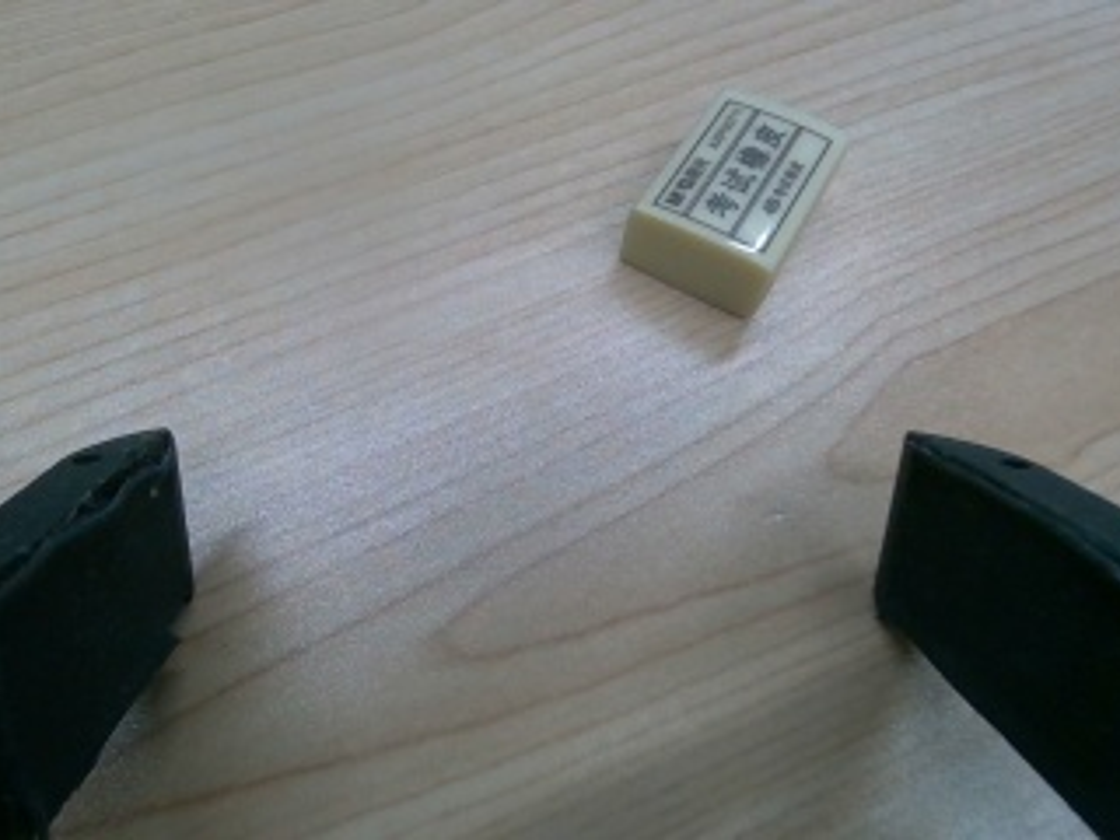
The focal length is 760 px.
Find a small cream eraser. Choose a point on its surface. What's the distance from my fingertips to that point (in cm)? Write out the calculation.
Where the fingertips would meet: pixel (524, 463), depth ≈ 11.2 cm
Small cream eraser: pixel (726, 204), depth ≈ 11.2 cm
Ahead = object depth − fingertip depth = 11.2 − 11.2 = 0.0 cm
Right of the fingertips ≈ 3.0 cm
Down from the fingertips ≈ -3.8 cm
Total distance = √(ahead² + right² + down²) = √(0.0² + 3.0² + (-3.8)²) = 4.8 cm
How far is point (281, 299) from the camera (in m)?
0.120
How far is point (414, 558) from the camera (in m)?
0.102
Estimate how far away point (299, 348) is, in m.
0.116
